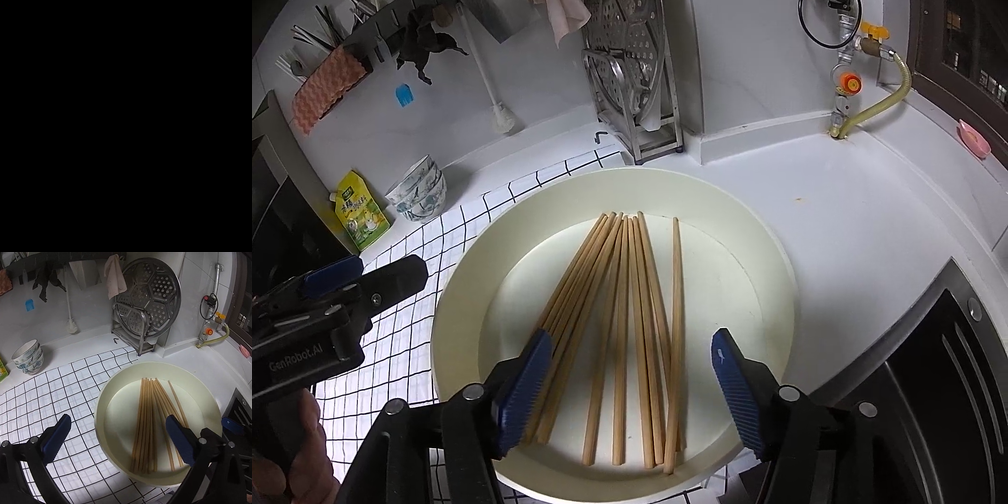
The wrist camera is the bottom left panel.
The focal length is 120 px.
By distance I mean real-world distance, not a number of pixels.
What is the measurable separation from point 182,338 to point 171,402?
33.0 cm

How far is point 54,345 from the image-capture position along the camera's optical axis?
1.421 feet

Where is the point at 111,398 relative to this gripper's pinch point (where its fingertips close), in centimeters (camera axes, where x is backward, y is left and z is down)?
(-15.3, 2.7, 1.1)

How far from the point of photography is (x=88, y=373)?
365 mm

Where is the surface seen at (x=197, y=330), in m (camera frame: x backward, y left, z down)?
(-0.514, -0.387, -0.254)

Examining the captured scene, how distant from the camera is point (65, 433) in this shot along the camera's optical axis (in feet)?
0.27

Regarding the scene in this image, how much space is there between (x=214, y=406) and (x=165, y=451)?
6.60 inches

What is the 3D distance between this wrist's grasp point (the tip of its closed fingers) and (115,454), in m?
0.13

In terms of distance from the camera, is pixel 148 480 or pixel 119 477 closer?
pixel 148 480

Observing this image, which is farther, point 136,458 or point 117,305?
point 117,305

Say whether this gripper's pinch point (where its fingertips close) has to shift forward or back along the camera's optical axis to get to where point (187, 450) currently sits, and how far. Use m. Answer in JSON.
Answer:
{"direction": "back", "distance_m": 0.063}

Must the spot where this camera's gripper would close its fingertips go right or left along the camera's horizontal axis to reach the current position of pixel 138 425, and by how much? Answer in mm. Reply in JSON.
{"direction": "right", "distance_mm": 36}

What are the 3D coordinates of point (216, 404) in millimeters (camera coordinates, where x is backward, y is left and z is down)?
(-230, -230, 63)

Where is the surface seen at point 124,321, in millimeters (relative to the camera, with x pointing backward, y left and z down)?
(-455, 6, -232)

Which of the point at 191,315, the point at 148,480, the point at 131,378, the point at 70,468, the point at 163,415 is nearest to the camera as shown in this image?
the point at 148,480

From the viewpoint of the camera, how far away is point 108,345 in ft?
1.60

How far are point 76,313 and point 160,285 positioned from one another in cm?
34.0

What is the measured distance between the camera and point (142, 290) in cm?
31.8

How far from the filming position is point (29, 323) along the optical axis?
1.006 ft

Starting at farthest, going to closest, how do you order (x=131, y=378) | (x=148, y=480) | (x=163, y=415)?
(x=131, y=378) → (x=163, y=415) → (x=148, y=480)

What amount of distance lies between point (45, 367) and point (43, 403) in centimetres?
16.0

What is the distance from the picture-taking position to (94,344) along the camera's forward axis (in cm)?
48.3

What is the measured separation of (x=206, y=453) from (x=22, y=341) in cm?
58.5

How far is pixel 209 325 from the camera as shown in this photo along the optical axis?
1.442ft

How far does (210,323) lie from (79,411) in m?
0.67

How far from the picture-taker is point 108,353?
396mm

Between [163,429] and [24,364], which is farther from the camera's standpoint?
[24,364]
